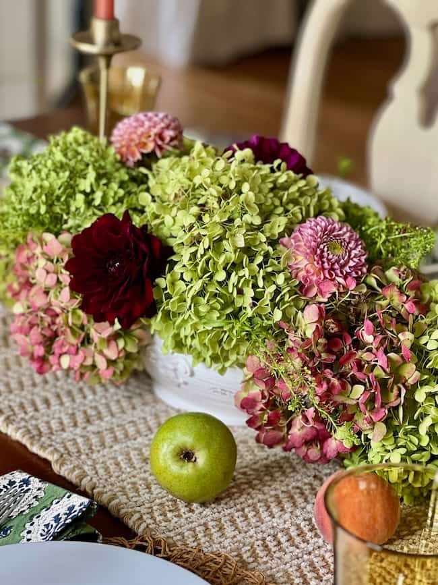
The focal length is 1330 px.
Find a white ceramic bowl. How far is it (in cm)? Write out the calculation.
Position in the image: (194, 384)
Edge pixels: (143, 357), (246, 415)
Size in pixels = √((246 − 143)² + (415 − 357)²) = 118 px
True size ≈ 10.5 cm
Depth = focal length × true size / size in pixels = 1330 × 10.5 / 118 = 118.3 cm
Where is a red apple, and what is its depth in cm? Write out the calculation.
Position in the image: (360, 507)
Edge pixels: (315, 501), (399, 513)
Size in pixels = √((399 − 315)² + (513 − 501)²) = 85 px
True size ≈ 6.2 cm
Depth = focal length × true size / size in pixels = 1330 × 6.2 / 85 = 97.0 cm
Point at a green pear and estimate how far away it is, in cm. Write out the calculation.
Position in the image: (193, 457)
Edge pixels: (184, 413), (203, 501)
Size in pixels = √((203 − 184)² + (501 − 413)²) = 90 px
True size ≈ 7.3 cm
Depth = focal length × true size / size in pixels = 1330 × 7.3 / 90 = 107.9 cm
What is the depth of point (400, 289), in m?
1.10
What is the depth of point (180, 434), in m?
1.09
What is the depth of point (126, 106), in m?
1.42
